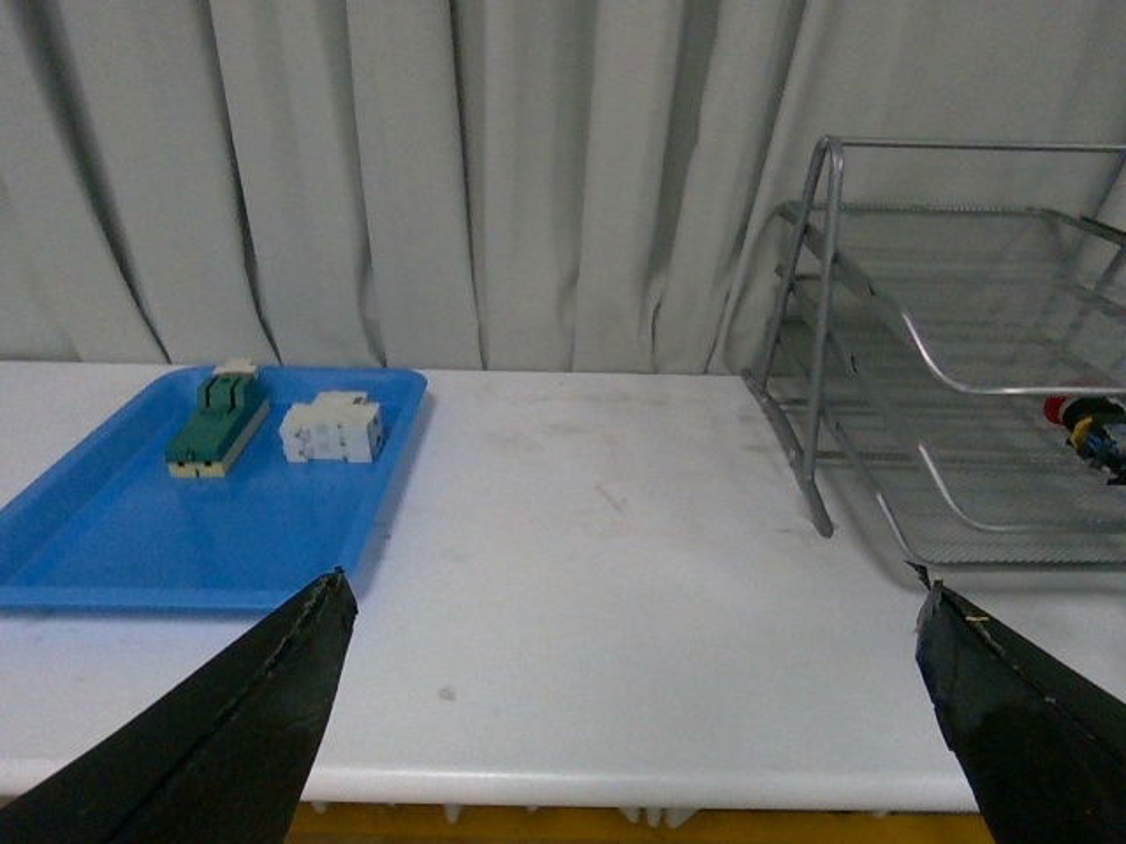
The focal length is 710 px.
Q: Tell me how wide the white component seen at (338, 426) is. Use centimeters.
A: The estimated width of the white component seen at (338, 426) is 8.1 cm.
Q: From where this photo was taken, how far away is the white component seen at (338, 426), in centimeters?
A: The camera is separated from the white component seen at (338, 426) by 58.0 cm.
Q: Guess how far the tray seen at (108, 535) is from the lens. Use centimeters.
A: The camera sees the tray seen at (108, 535) at a depth of 51.5 cm.
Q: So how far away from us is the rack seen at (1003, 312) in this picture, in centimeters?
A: The rack seen at (1003, 312) is at a depth of 69.3 cm.
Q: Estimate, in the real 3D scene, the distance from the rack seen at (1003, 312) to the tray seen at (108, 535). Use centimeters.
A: The segment joining the rack seen at (1003, 312) and the tray seen at (108, 535) has a length of 82.0 cm.
